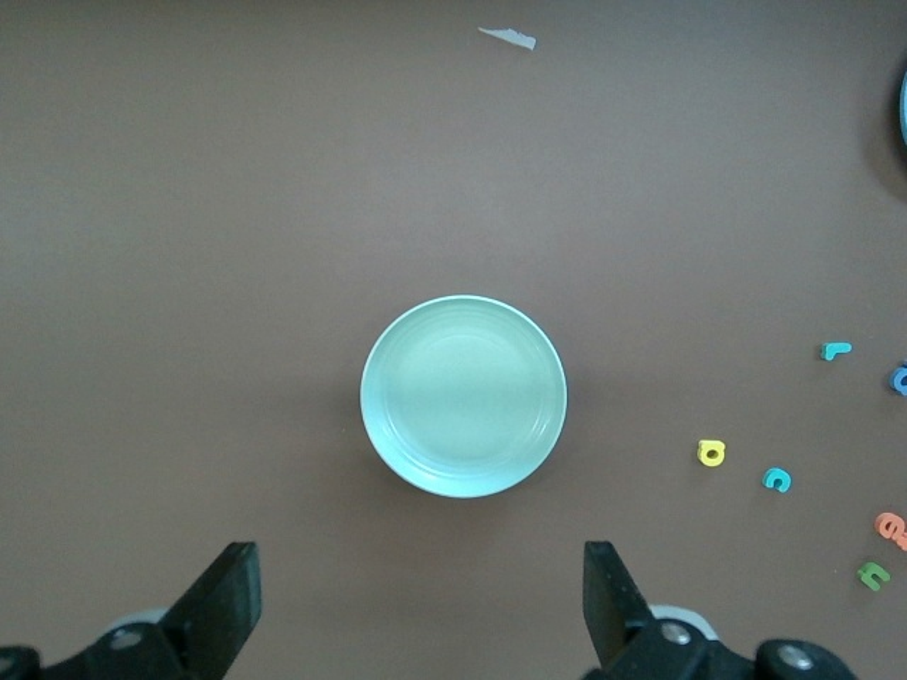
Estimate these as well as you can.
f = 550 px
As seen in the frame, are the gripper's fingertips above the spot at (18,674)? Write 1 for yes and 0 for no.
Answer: 1
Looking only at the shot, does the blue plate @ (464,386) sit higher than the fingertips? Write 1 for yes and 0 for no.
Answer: 1
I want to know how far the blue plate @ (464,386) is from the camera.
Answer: 0.547 meters
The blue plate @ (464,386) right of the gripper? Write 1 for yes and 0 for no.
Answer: 1
